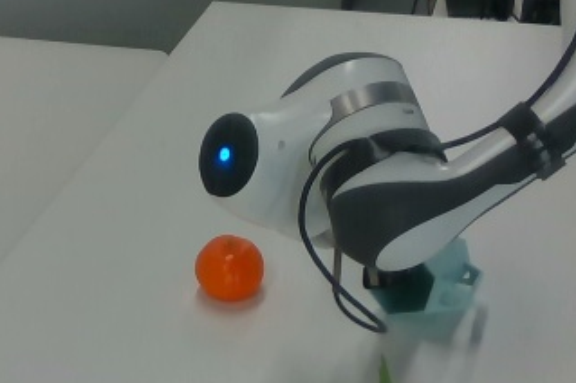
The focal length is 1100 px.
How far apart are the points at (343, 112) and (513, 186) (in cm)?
13.9
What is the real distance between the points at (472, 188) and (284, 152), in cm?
14.8
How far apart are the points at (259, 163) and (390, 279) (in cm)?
28.2
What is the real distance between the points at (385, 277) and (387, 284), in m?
0.008
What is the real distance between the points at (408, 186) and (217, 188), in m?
0.154
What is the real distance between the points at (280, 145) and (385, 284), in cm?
26.4
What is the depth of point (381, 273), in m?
1.080
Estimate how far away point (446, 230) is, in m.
0.829
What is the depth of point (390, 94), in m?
0.852
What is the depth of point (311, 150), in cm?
88.8
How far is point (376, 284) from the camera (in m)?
1.072
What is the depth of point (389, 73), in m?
0.864
